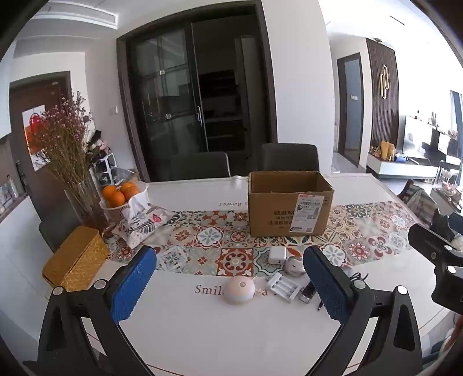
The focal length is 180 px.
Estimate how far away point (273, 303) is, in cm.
33.4
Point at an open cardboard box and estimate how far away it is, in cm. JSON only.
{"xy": [290, 207], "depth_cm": 44.5}
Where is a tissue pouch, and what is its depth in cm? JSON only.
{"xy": [143, 222], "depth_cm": 55.6}
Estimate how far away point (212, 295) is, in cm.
37.0
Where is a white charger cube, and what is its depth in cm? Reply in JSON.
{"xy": [276, 255], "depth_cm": 42.1}
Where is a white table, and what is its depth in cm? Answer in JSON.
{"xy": [232, 341], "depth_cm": 26.8}
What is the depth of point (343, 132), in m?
3.106
